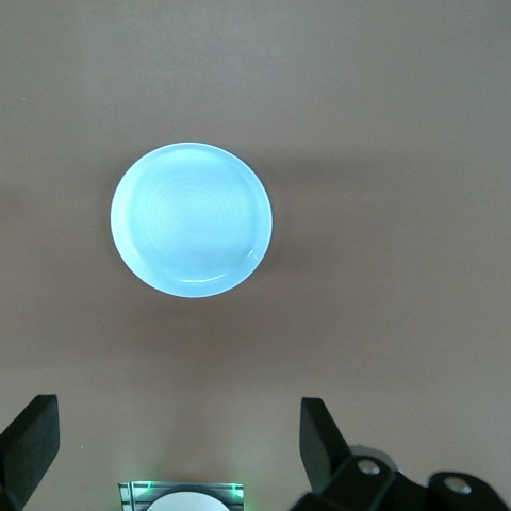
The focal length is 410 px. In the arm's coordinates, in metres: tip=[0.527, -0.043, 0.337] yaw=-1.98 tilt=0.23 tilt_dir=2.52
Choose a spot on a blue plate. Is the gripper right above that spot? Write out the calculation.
Blue plate: pixel (191, 208)
Spot straight below the gripper: (212, 211)
Error right in the image ≈ -0.025 m
Error up in the image ≈ 0.004 m
Image right, in the arm's axes = (cos(yaw), sin(yaw)) = (cos(-1.98), sin(-1.98)) = (-0.398, -0.917)
Image up, in the arm's axes = (-sin(yaw), cos(yaw)) = (0.917, -0.398)
Move = error right * image right + error up * image up = -0.025 * (-0.398, -0.917) + 0.004 * (0.917, -0.398) = (0.014, 0.021) m
Goal = tip + move = (0.527, -0.043) + (0.014, 0.021) = (0.541, -0.022) m
Length of the move = sqrt(0.014^2 + 0.021^2) = 0.025 m
Lined up (within 0.02 m)? 0.025 >= 0.02, so no
